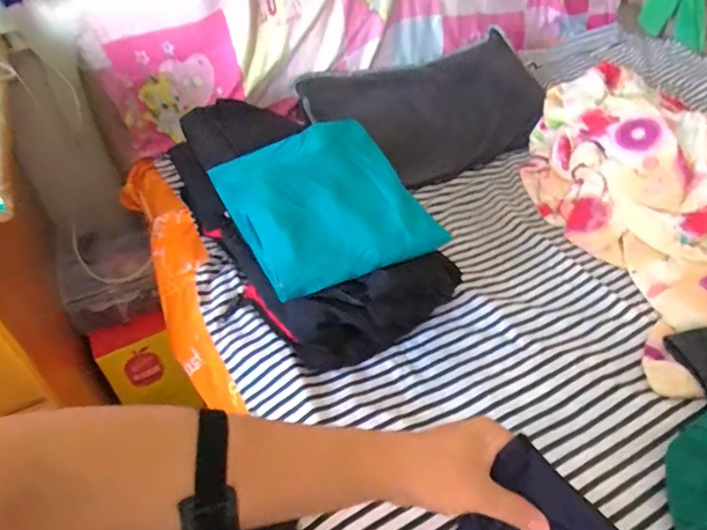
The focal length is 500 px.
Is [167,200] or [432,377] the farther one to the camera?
[167,200]

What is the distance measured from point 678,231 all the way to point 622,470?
0.455 metres

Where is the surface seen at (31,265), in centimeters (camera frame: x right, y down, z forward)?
(-39.3, 0.1, 61.0)

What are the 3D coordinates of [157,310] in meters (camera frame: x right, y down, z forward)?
(-0.382, 0.088, 0.975)

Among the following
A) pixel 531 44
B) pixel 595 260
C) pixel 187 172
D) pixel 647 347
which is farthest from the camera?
pixel 531 44

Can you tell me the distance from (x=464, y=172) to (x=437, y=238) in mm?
430

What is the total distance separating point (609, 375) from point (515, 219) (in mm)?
381

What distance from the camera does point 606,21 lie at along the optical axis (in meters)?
1.543

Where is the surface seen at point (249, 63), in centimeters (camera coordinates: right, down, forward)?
(-22.9, -44.5, 110.5)

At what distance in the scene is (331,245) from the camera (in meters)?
0.639

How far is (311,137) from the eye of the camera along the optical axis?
0.757 meters

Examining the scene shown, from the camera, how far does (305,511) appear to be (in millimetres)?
357

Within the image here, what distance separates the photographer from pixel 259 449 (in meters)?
0.349

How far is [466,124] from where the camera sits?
3.606ft

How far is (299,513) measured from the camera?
355 mm

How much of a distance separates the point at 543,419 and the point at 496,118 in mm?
694

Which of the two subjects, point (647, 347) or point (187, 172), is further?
point (187, 172)

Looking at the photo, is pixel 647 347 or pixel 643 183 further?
pixel 643 183

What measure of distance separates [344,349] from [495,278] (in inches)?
12.59

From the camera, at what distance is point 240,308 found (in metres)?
0.781

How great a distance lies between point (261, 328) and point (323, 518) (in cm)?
28.1

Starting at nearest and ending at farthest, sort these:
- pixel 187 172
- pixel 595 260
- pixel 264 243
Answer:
pixel 264 243
pixel 595 260
pixel 187 172

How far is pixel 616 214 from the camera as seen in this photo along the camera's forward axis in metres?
0.896
